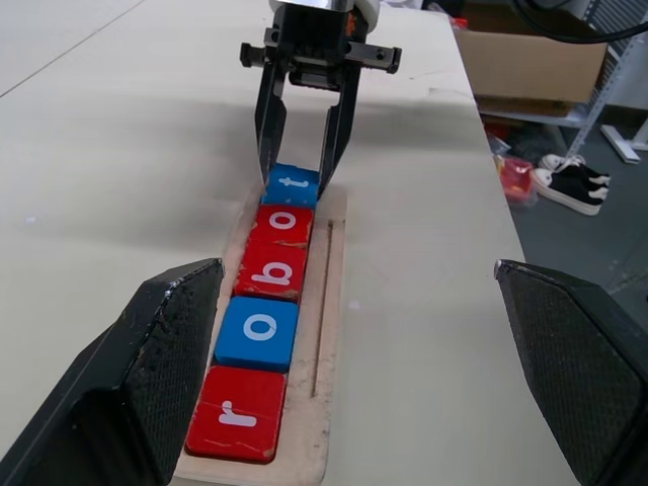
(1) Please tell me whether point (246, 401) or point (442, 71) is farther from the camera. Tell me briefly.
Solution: Farther: point (442, 71)
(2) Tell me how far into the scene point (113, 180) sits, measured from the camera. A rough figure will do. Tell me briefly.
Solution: Roughly 25 cm from the viewpoint.
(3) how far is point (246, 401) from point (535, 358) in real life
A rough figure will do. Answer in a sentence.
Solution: My estimate is 11 cm.
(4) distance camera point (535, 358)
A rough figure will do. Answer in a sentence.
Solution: I'd estimate 9 cm.
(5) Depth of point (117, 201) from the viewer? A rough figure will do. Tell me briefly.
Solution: Maybe 24 cm.
